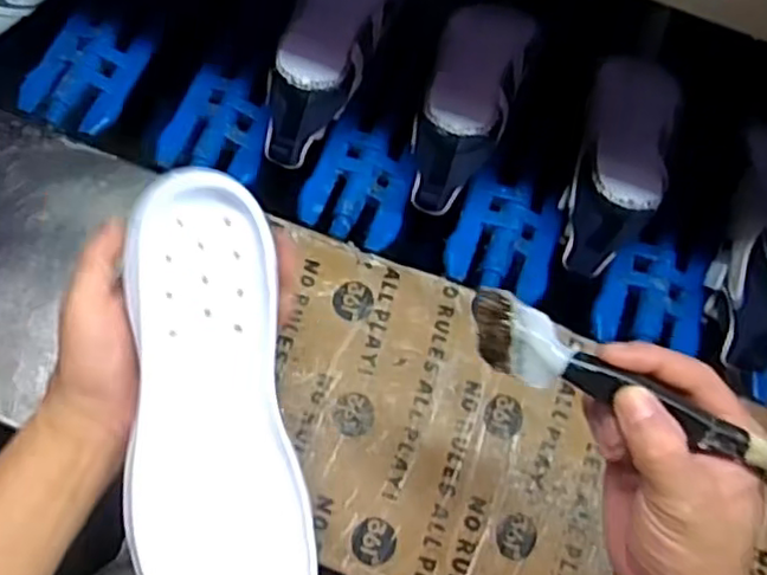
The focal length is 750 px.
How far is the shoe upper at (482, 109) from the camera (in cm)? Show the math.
Edges: (500, 6), (425, 214)
Real span ~ 19.2 cm
Apparent span = sqrt((500 - 425)**2 + (214 - 6)**2) = 221 px
Depth = focal length * real span / apparent span = 750 * 19.2 / 221 = 65.2 cm
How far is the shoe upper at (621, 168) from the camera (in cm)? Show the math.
Edges: (642, 59), (591, 280)
Real span ~ 20.2 cm
Apparent span = sqrt((642 - 591)**2 + (280 - 59)**2) = 227 px
Depth = focal length * real span / apparent span = 750 * 20.2 / 227 = 66.7 cm
